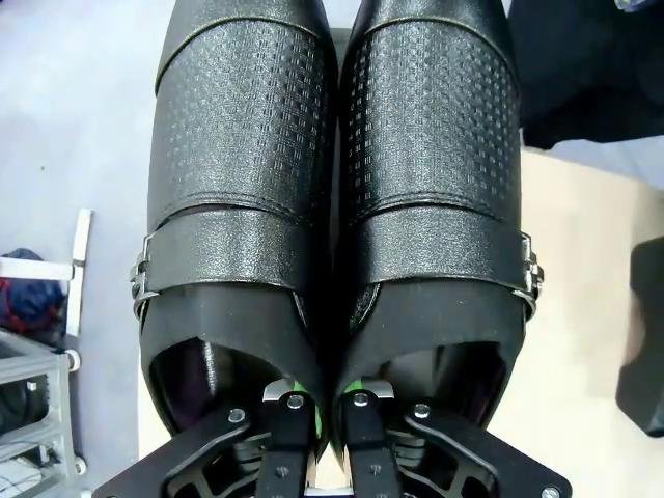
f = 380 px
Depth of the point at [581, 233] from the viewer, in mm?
I'd estimate 306 mm.
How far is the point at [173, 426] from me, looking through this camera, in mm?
122 mm.
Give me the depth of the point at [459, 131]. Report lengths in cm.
11.2 cm.
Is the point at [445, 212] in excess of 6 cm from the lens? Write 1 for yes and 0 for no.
1
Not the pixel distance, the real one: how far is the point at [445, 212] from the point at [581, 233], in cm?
Best guess: 28.7 cm.
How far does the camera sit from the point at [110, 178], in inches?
It's roughly 52.8 in from the lens.
